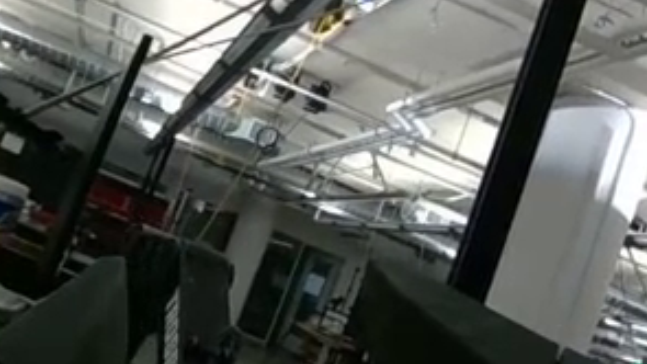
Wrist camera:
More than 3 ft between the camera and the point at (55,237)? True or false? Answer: True
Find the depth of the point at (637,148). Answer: 13.6 ft
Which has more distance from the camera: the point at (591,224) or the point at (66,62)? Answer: The point at (66,62)
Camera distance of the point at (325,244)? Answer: 18.3 ft
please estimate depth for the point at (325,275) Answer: 18.2 ft
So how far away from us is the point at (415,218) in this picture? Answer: 18.9 ft
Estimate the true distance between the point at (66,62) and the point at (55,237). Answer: 13.9 ft
